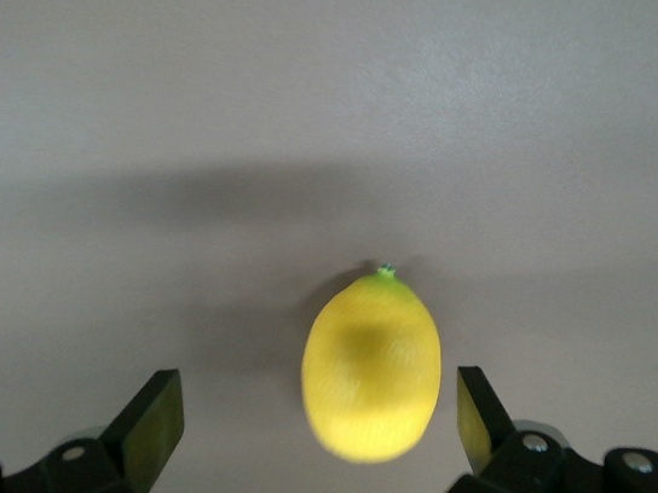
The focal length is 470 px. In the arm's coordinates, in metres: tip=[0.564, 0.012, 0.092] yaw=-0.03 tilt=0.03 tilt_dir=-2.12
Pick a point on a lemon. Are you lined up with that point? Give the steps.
Lemon: at (370, 359)
Going straight down, the gripper lands at: (329, 313)
Error right in the image ~ 0.018 m
Error up in the image ~ -0.014 m
Image right, in the arm's axes = (cos(yaw), sin(yaw)) = (cos(-0.03), sin(-0.03)) = (1.000, -0.030)
Image up, in the arm's axes = (-sin(yaw), cos(yaw)) = (0.030, 1.000)
Move = error right * image right + error up * image up = 0.018 * (1.000, -0.030) + (-0.014) * (0.030, 1.000) = (0.018, -0.015) m
Goal = tip + move = (0.564, 0.012) + (0.018, -0.015) = (0.582, -0.003) m
Distance to move = sqrt(0.018**2 + (-0.015)**2) = 0.023 m
Lined up (within 0.02 m)? 0.023 >= 0.02, so no
